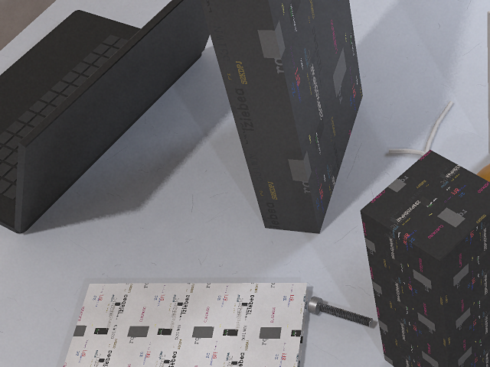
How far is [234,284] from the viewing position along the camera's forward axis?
32.68 inches

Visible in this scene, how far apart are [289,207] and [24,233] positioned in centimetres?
29.1

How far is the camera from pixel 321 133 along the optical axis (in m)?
0.841

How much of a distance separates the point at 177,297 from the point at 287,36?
26.6 centimetres

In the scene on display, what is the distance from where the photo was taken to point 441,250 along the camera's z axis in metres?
0.585

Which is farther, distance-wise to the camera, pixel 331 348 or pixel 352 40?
pixel 352 40

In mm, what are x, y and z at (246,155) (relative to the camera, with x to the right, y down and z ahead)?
(1, -25, 811)

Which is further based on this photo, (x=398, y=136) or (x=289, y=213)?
(x=398, y=136)

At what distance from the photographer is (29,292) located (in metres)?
0.889

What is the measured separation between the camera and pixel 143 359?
0.794 metres

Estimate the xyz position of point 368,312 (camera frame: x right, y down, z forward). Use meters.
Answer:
(0.108, 0.113, 0.794)

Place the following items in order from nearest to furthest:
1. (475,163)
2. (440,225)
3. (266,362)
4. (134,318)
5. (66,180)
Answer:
(440,225), (266,362), (134,318), (475,163), (66,180)

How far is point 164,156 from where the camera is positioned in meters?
0.984

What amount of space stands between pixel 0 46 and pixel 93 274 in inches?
48.34

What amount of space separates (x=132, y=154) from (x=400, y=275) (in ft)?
1.443

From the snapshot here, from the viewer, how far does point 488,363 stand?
2.371 feet

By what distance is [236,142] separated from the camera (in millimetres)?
977

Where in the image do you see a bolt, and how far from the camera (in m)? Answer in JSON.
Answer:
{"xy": [334, 311], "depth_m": 0.789}
